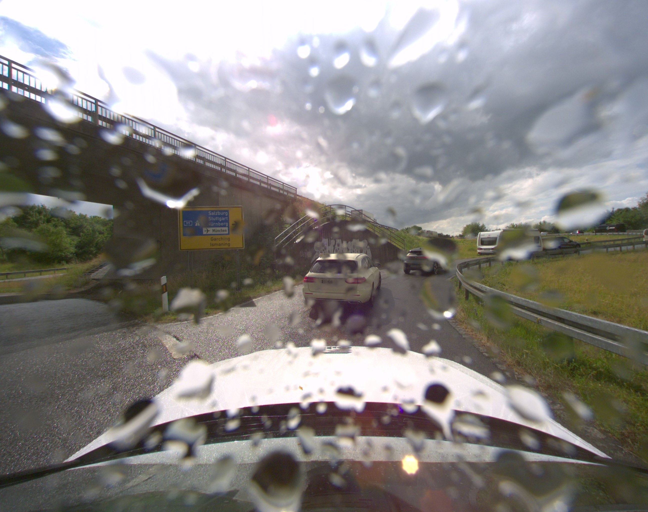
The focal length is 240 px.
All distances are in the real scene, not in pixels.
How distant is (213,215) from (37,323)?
18.9ft

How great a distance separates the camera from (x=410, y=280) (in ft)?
37.8

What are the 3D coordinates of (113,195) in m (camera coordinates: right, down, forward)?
(-13.13, -3.57, 14.83)

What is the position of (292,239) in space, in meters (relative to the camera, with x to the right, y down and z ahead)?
(-2.22, -0.90, 14.95)

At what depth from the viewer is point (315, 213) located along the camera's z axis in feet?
60.4

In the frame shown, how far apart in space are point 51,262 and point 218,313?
55186 millimetres

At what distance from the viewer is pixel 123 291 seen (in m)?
12.6

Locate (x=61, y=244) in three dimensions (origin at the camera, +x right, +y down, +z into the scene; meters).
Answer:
(-44.20, -1.70, 40.14)

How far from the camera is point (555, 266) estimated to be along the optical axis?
14.8 metres

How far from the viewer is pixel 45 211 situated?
205 feet

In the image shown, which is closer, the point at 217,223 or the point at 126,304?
the point at 126,304

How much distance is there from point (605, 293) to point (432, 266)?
6424mm

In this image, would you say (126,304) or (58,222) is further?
(58,222)

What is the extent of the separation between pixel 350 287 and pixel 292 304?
2143 millimetres

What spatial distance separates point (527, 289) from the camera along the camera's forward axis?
877 centimetres

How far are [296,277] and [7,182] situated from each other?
1481cm

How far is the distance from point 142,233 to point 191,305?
1448 centimetres

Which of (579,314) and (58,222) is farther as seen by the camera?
(58,222)

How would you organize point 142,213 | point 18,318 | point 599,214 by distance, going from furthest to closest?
point 599,214 → point 142,213 → point 18,318

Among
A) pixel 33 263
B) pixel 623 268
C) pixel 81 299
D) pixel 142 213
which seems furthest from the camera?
pixel 33 263

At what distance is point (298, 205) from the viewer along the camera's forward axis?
2118cm

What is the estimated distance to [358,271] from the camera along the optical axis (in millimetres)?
6047

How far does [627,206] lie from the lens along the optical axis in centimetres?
7536
